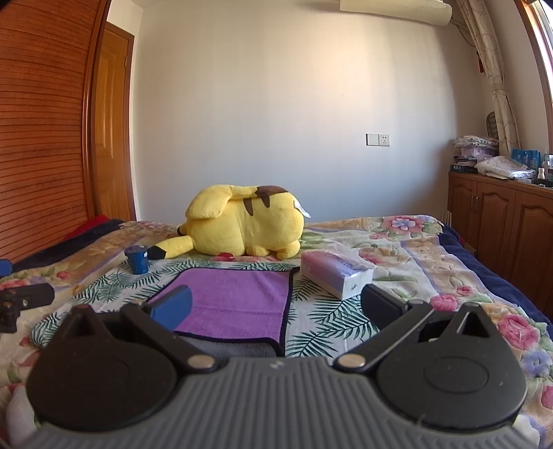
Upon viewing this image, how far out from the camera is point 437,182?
1589mm

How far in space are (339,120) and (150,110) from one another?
1455 millimetres

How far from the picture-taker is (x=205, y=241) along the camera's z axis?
75.8 cm

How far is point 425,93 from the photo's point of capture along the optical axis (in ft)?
4.714

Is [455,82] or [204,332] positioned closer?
[204,332]

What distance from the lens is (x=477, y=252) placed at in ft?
3.959

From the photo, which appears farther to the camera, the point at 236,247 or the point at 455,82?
the point at 455,82

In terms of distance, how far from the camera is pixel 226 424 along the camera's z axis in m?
0.037

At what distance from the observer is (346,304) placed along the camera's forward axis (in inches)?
18.39

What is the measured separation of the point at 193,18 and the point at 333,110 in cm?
139.6

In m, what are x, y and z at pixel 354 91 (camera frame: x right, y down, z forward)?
(0.522, -0.927, 1.525)

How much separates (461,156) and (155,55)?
8.120 feet

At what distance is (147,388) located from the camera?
4.3 centimetres

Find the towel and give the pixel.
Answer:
(232, 301)

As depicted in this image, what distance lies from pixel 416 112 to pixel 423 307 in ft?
6.184

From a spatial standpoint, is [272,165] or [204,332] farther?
[272,165]

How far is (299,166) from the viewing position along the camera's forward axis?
1713mm

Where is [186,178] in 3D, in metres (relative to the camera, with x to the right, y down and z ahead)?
(-0.695, -0.363, 1.832)
